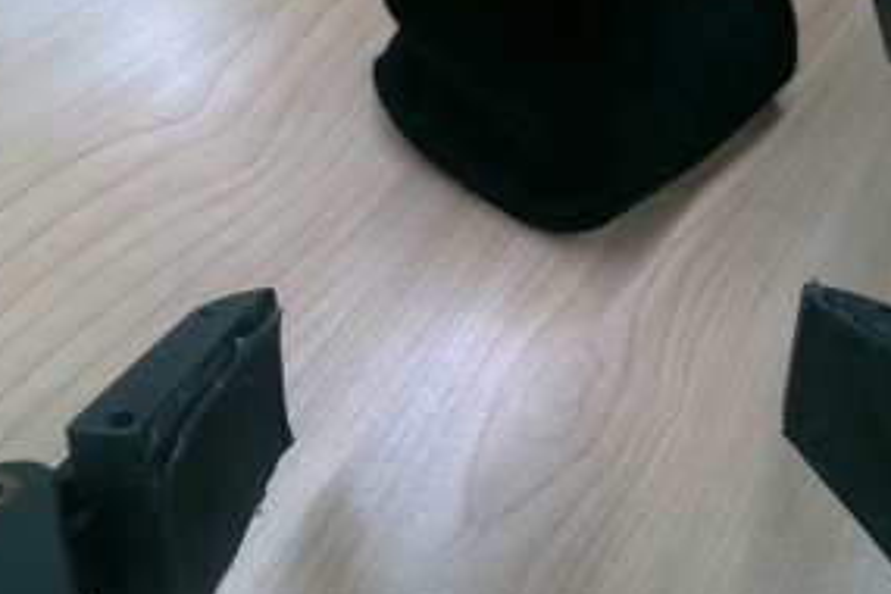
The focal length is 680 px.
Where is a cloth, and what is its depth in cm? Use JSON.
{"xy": [583, 64], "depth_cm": 14.9}
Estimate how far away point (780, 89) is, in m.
0.183
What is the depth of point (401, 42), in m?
0.174
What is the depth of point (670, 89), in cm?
15.8
